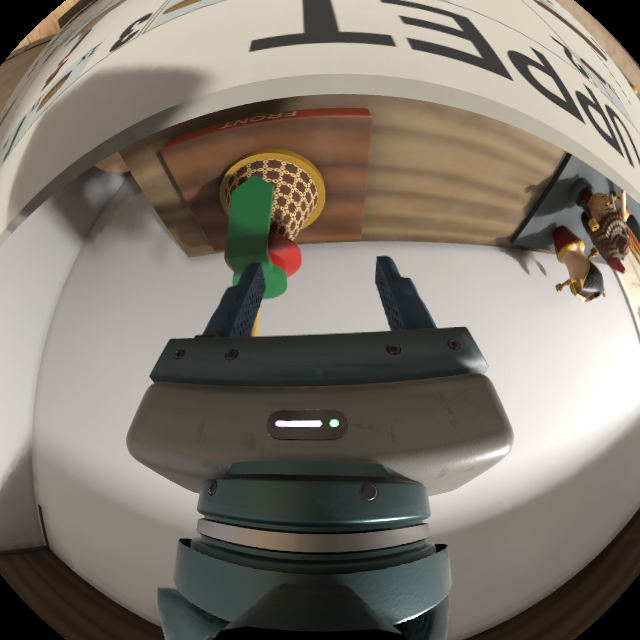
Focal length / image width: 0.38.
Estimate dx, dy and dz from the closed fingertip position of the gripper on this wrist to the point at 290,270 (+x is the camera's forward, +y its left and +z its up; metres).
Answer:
(0.081, 0.029, 0.017)

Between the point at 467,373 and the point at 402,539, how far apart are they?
0.165 ft

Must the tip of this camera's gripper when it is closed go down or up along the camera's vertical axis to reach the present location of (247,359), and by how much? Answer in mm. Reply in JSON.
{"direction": "down", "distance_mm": 44}

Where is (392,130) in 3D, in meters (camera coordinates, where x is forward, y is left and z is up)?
(0.221, -0.085, 0.223)

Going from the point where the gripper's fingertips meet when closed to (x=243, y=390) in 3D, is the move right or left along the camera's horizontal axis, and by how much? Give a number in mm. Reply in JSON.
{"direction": "left", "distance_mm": 20}

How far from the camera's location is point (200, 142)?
0.198m

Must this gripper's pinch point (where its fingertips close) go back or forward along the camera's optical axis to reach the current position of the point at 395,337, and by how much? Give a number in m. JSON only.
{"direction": "back", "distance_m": 0.085}

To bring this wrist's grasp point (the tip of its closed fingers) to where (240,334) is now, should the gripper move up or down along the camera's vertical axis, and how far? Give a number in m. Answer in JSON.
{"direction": "down", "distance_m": 0.039}

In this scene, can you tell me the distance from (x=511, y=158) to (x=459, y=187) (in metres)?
0.100

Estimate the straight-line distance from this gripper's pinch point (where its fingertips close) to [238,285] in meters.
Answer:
0.055

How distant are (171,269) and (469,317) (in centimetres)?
54.9

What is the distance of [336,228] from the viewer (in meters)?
0.342

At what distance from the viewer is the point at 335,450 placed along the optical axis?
0.049 meters

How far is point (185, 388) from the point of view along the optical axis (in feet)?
0.208

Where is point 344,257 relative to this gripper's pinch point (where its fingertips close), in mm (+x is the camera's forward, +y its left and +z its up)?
(244, -42, 73)

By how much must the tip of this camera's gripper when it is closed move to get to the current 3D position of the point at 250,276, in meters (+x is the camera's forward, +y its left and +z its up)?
(-0.019, 0.041, -0.006)

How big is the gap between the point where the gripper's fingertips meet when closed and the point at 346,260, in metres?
0.254

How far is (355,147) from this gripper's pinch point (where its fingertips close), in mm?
172

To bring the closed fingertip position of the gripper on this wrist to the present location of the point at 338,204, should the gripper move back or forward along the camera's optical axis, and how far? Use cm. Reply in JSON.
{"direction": "forward", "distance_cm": 13.9}

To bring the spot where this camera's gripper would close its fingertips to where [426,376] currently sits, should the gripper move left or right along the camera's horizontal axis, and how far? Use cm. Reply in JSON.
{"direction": "right", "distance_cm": 3.1}
